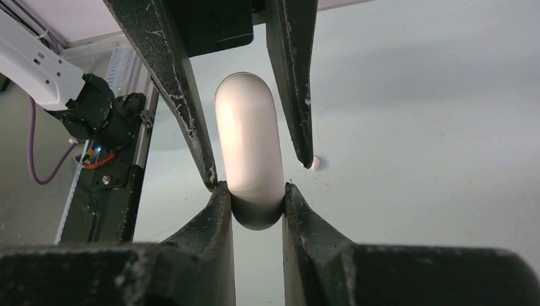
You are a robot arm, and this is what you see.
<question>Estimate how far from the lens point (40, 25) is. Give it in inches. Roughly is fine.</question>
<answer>27 in, roughly.</answer>
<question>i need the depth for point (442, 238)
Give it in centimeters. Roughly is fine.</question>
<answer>Approximately 38 cm.</answer>
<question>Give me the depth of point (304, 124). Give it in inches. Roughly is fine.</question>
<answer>Looks like 5 in.</answer>
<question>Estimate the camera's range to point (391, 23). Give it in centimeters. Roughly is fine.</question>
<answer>55 cm, roughly.</answer>
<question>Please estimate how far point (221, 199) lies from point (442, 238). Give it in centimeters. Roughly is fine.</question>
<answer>Close to 37 cm.</answer>
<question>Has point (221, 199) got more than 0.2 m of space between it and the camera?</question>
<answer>no</answer>
